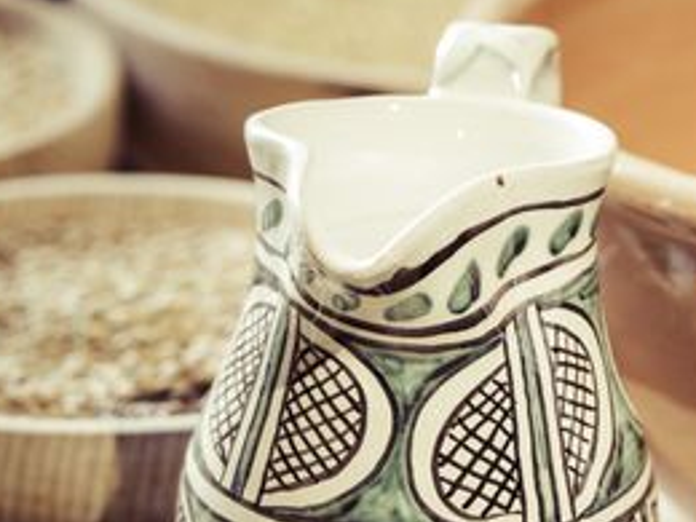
Query: Give me the depth of the jug handle. Measure in metres.
Result: 0.59 meters
